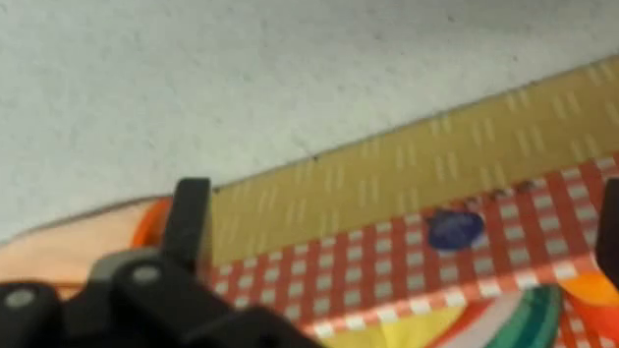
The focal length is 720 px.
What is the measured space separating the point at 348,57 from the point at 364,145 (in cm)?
4.5

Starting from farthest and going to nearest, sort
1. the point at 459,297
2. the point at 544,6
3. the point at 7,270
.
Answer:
the point at 7,270
the point at 544,6
the point at 459,297

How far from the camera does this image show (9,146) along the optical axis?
31.3 centimetres

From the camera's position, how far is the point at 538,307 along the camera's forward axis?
326 mm

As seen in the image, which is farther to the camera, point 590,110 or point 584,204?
point 590,110

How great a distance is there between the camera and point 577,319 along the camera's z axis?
34.0 centimetres

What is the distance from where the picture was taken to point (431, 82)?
287mm

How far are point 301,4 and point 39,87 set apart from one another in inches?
4.50

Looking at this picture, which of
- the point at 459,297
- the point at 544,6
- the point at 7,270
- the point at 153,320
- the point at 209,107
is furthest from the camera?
the point at 7,270

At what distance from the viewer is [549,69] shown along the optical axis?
284 mm

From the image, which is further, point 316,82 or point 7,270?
point 7,270

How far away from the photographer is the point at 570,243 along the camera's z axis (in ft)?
0.71

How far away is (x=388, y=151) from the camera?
11.60 inches

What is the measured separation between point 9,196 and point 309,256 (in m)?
0.16

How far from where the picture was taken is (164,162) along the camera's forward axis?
1.054 ft

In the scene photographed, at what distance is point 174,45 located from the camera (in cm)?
27.1

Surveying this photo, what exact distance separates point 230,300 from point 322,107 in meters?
0.09

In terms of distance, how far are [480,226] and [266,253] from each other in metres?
0.08

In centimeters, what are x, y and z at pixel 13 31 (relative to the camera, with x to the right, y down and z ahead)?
(-11.3, -5.4, 26.5)

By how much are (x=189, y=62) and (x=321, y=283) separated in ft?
0.33

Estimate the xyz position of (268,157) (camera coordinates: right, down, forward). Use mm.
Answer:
(-18, -7, 319)

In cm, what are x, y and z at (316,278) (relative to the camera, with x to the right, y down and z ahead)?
(0.2, 3.6, 25.2)
